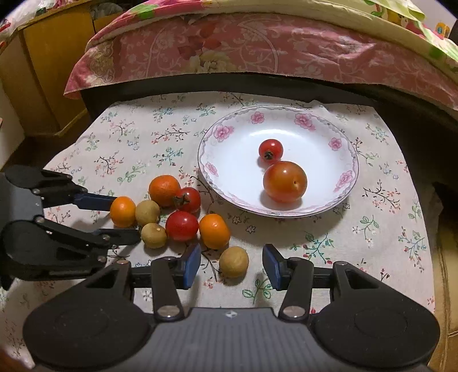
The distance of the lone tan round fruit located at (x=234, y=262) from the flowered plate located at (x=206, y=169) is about 3.9 in.
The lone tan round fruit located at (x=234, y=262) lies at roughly 6.7 in from the camera.
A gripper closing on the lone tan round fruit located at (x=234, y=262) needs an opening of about 1.0 in.
